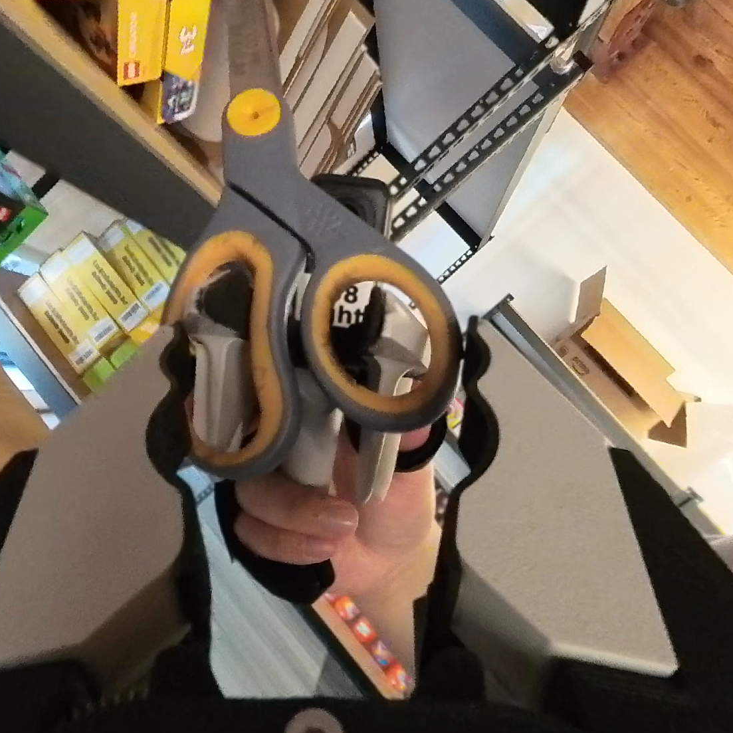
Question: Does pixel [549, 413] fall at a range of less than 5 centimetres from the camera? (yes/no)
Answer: no

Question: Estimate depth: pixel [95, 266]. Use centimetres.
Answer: ~114.3 centimetres

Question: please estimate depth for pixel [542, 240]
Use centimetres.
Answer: ~321.4 centimetres

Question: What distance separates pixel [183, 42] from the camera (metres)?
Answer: ~0.475 metres

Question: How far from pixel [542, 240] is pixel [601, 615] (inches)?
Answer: ~133.3 inches

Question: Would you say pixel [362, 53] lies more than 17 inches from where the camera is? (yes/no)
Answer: yes

